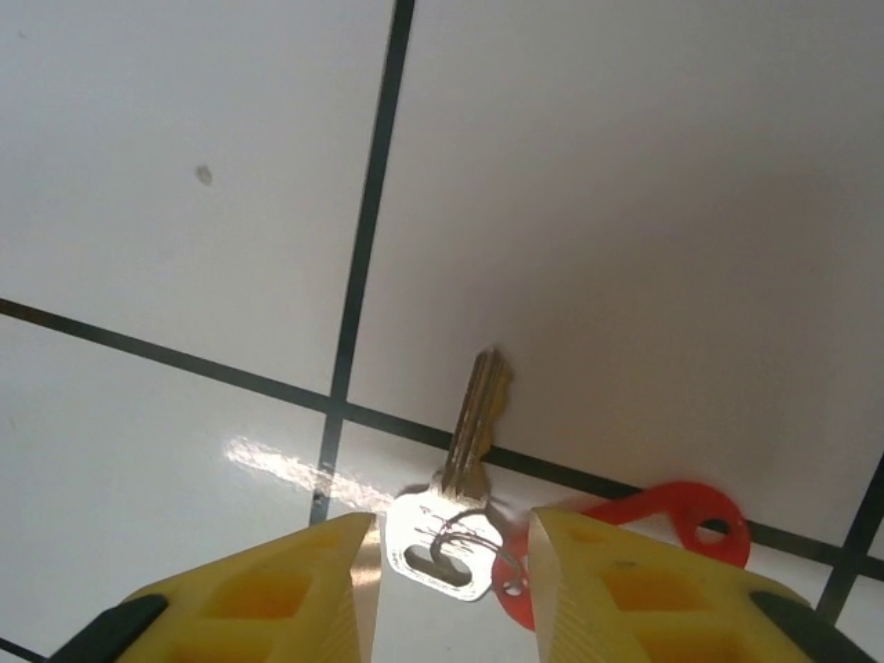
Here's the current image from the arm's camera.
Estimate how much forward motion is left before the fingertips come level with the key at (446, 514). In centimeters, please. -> 1.7 centimeters ahead.
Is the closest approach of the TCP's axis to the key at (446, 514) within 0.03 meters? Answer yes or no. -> yes
